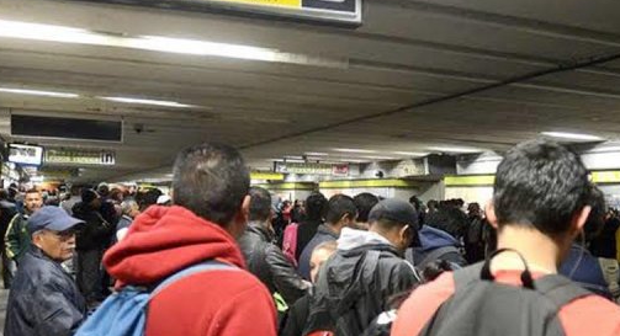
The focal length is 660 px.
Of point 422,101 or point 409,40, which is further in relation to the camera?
point 422,101

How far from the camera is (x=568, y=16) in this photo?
5.06 m

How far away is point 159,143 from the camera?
661 inches

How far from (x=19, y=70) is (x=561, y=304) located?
7.95 m

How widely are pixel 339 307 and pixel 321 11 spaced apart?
4.68 ft

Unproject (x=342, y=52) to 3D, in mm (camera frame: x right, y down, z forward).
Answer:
(322, -1142, 6544)

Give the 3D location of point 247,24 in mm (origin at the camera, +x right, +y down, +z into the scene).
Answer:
(-522, -1213, 5648)

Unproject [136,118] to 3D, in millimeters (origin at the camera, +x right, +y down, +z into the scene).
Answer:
(-3075, -873, 12049)

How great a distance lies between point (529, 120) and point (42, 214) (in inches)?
363

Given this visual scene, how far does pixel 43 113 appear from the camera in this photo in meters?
11.7

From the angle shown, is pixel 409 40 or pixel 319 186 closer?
pixel 409 40

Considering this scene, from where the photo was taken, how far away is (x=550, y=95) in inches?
333

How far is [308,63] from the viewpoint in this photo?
6.89m

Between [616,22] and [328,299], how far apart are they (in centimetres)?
365

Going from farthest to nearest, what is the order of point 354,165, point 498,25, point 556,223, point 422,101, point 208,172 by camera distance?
point 354,165 → point 422,101 → point 498,25 → point 208,172 → point 556,223

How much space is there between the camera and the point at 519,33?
18.4ft

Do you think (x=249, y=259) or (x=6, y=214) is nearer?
(x=249, y=259)

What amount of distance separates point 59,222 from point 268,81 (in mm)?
5153

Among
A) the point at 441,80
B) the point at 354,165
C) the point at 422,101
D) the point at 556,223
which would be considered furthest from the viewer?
the point at 354,165

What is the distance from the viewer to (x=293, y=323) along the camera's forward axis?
3436 mm

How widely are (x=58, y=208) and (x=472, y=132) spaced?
10724mm

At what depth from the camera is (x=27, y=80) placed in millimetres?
8584

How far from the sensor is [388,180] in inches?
922
